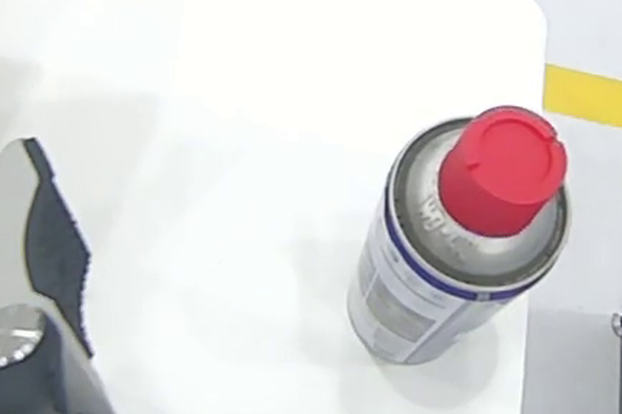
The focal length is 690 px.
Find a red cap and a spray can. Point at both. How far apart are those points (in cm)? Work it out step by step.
Red cap: at (503, 168), depth ≈ 19.8 cm
Spray can: at (471, 216), depth ≈ 21.1 cm
Gap across the image ≈ 1.8 cm
Depth gap = 21.1 - 19.8 = 1.3 cm
Straight-line distance = sqrt(gap across the image^2 + depth gap^2) = sqrt(1.8^2 + 1.3^2) = 2.2 cm
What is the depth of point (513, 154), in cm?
20.0
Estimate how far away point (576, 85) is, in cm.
119.4
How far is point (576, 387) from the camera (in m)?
0.945
